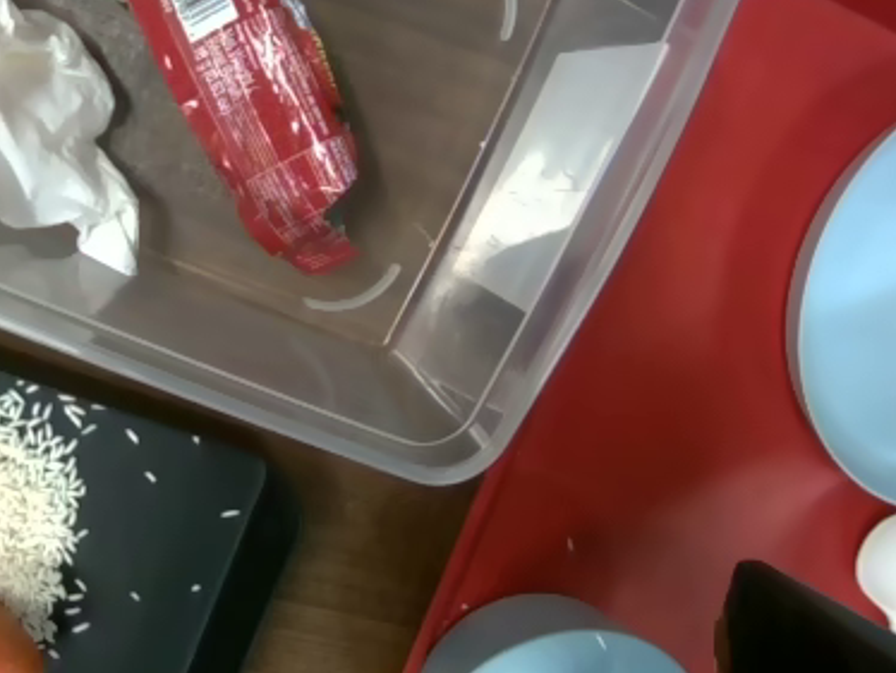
* **forward gap from the jaw tips along the tool axis to the white spoon @ [894, 552] (centimeters):** 20.0
* **the white spoon @ [894, 552] lateral offset from jaws (centimeters):** right: 24.8
